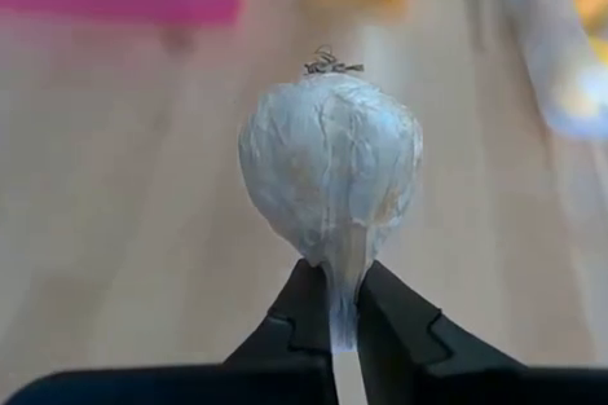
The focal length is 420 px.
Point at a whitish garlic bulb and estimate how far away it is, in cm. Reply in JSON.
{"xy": [331, 136], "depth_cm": 8.2}
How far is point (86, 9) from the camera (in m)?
0.360
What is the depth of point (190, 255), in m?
0.256
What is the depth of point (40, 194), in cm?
27.2
